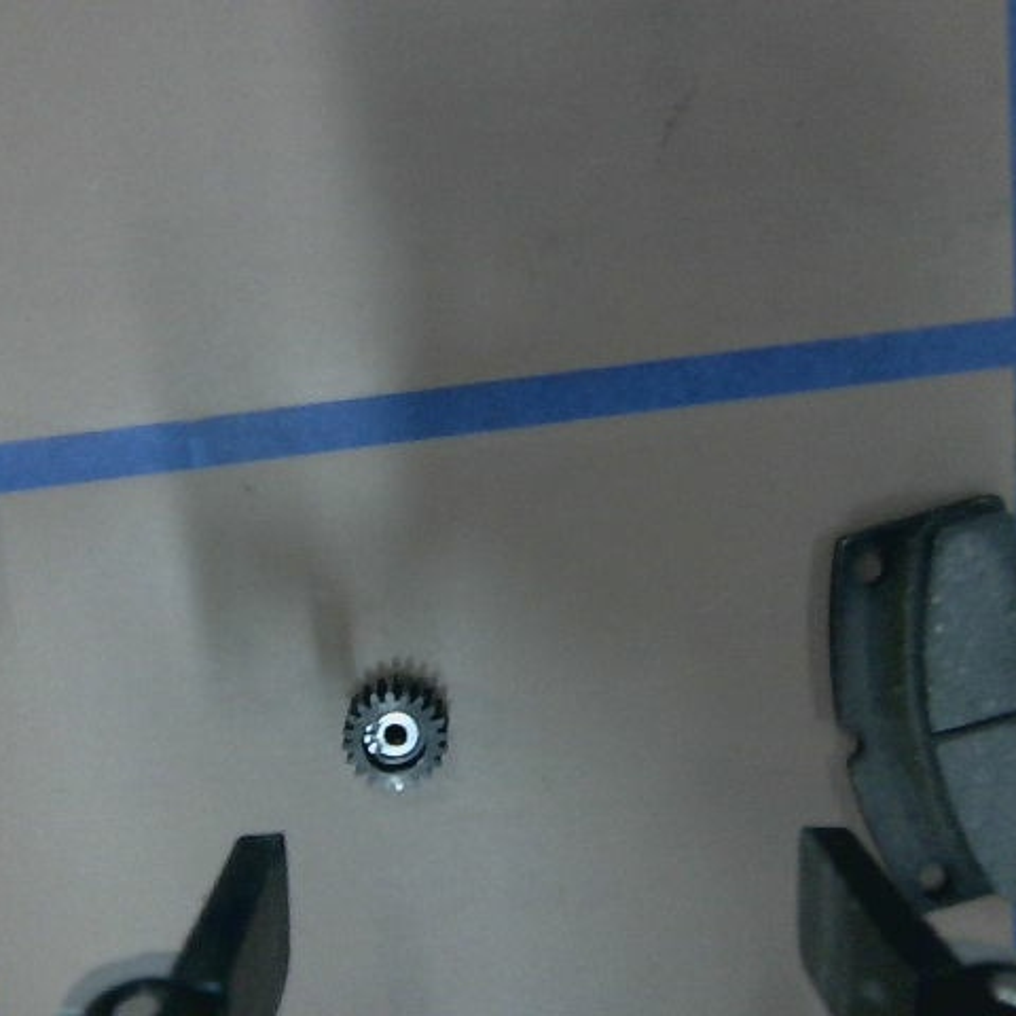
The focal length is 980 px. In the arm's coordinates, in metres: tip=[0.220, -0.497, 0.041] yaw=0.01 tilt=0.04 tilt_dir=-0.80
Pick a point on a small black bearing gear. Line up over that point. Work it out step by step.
Small black bearing gear: pixel (398, 714)
Where the gripper would land: (516, 746)
Error right in the picture: about -0.024 m
Error up in the picture: about 0.010 m
Picture right, in the arm's axes = (cos(yaw), sin(yaw)) = (cos(0.01), sin(0.01)) = (1.000, 0.010)
Picture up, in the arm's axes = (-sin(yaw), cos(yaw)) = (-0.010, 1.000)
Move = error right * picture right + error up * picture up = -0.024 * (1.000, 0.010) + 0.010 * (-0.010, 1.000) = (-0.024, 0.010) m
Goal = tip + move = (0.220, -0.497) + (-0.024, 0.010) = (0.196, -0.487) m
Distance to move = sqrt((-0.024)^2 + 0.010^2) = 0.026 m
Lined up already (within 0.02 m)? 0.026 >= 0.02, so no
